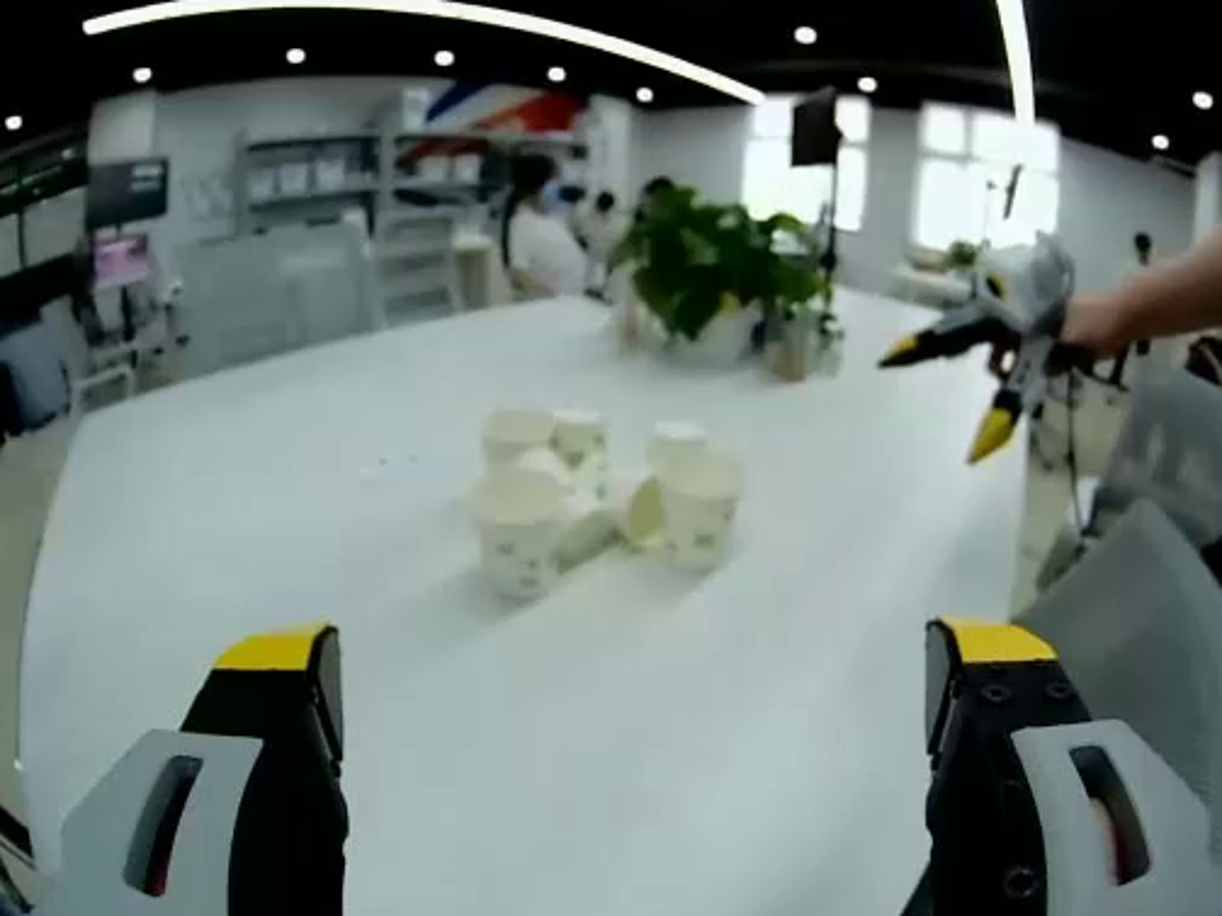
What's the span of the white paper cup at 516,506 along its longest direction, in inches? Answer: 4 inches
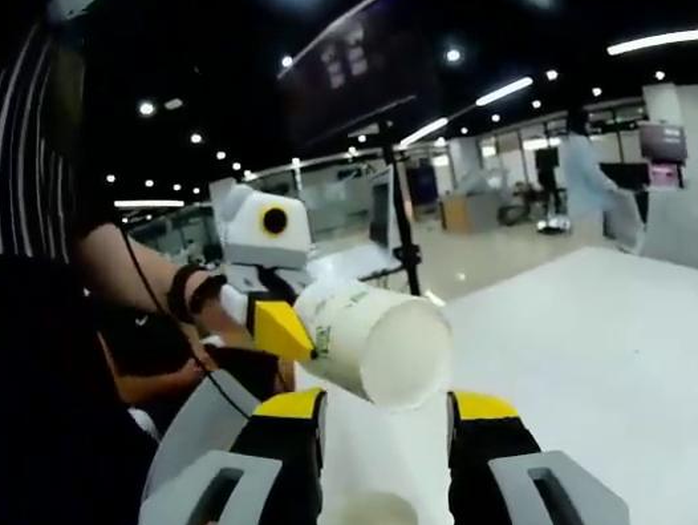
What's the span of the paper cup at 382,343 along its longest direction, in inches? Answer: 3 inches
